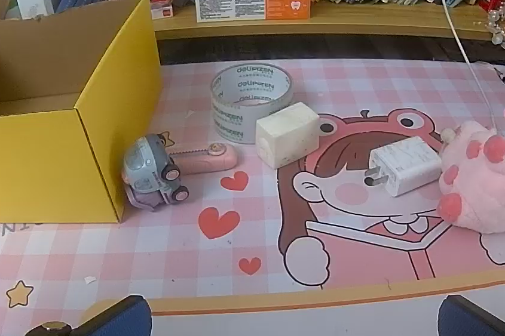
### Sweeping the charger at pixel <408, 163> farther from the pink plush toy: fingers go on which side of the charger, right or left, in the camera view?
right

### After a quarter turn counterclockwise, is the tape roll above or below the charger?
below

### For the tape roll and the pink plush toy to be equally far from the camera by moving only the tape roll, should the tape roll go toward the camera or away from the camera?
toward the camera

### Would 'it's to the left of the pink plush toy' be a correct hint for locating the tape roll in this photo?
yes

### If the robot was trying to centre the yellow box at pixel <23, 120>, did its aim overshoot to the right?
yes

